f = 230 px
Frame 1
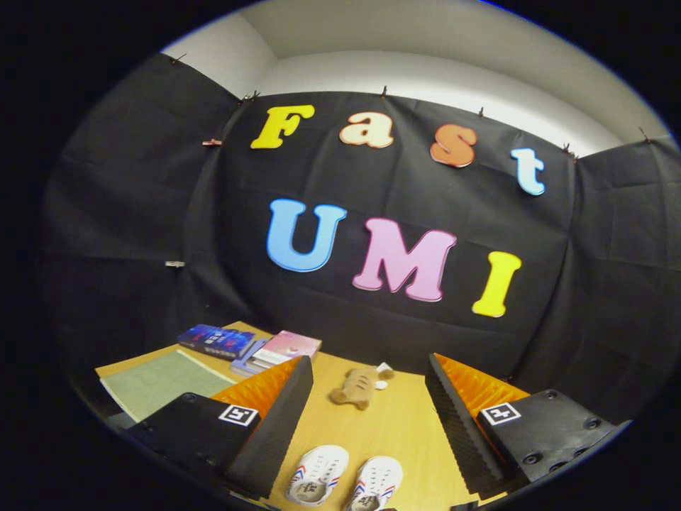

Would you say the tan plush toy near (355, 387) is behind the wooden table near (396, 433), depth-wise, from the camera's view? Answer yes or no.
Yes.
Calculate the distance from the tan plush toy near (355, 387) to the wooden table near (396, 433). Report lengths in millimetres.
Roughly 212 mm in a straight line.
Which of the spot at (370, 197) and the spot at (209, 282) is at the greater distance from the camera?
That would be the spot at (209, 282).
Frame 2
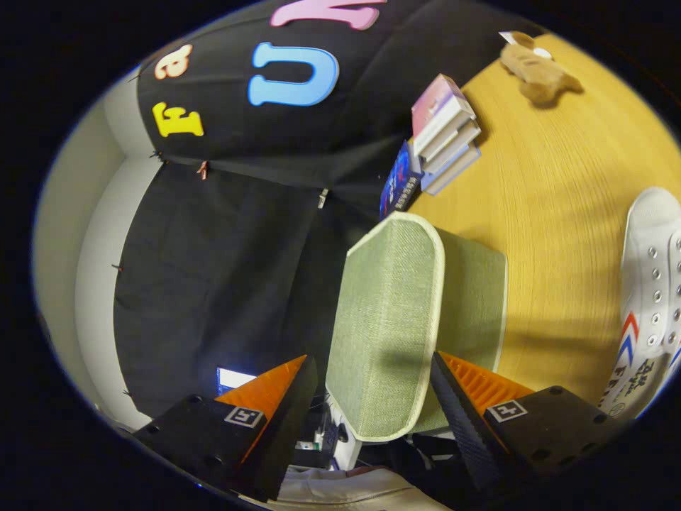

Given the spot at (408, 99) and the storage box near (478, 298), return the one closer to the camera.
The storage box near (478, 298), it seems.
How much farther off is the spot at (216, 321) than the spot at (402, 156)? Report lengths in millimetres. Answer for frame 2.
By about 425 mm.
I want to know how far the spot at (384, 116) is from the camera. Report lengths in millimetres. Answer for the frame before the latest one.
The spot at (384, 116) sits about 978 mm away.
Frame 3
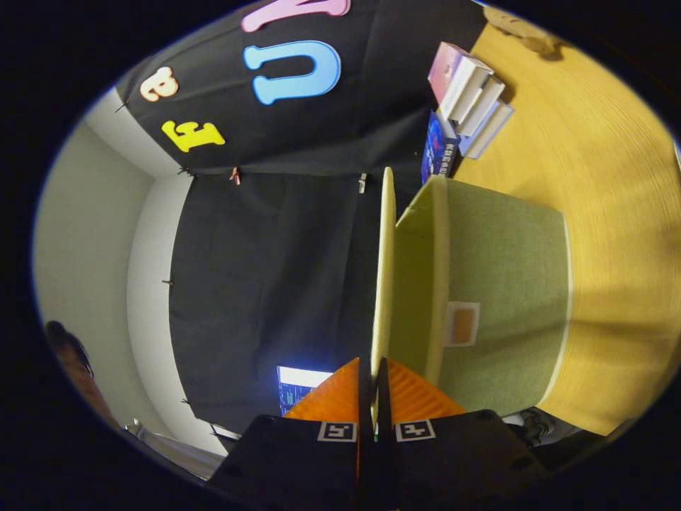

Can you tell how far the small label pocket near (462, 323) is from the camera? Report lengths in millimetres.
It's 160 mm away.
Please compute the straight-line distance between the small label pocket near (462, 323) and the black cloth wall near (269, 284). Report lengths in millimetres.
Estimated: 1077 mm.
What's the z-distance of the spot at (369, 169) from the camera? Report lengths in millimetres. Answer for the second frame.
Estimated at 1067 mm.
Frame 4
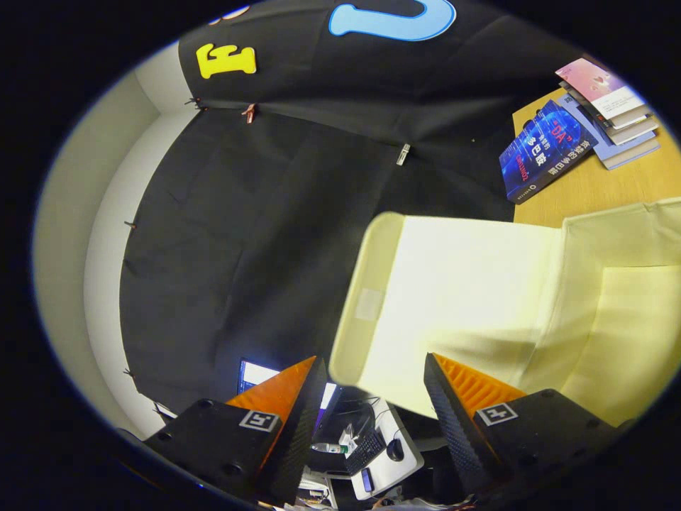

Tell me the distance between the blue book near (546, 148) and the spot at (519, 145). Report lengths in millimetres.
roughly 129 mm
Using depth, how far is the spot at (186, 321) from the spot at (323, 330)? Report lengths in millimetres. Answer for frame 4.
Roughly 619 mm.
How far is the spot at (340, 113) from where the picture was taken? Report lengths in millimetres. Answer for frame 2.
Roughly 747 mm.
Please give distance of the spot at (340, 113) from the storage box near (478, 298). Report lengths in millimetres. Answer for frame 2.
They're about 872 mm apart.
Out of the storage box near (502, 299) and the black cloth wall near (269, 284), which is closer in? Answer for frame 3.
It's the storage box.
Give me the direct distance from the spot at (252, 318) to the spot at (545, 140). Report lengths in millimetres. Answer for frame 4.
About 1079 mm apart.
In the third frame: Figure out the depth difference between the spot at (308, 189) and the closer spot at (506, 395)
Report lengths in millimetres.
I'd say 1040 mm.
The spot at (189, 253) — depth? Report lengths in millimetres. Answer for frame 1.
1123 mm or so.
